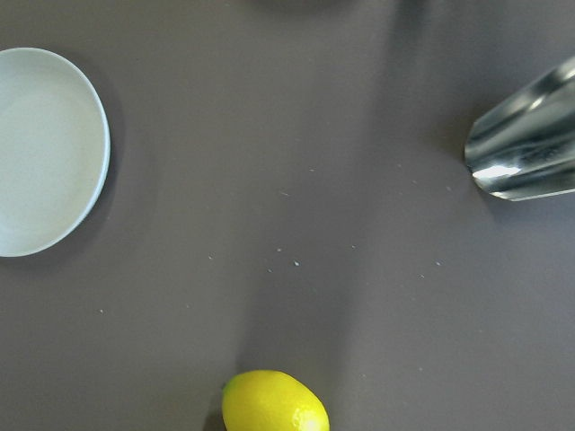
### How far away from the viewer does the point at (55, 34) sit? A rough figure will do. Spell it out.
Forty-three centimetres.

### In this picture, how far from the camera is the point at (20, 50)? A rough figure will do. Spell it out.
Forty-one centimetres.

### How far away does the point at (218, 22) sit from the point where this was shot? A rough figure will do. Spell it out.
Thirty-nine centimetres.

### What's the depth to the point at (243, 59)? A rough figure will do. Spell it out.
Thirty-nine centimetres.

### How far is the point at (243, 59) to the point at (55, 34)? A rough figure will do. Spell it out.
Twenty-one centimetres.

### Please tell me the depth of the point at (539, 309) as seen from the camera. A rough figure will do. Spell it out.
Thirty-three centimetres.

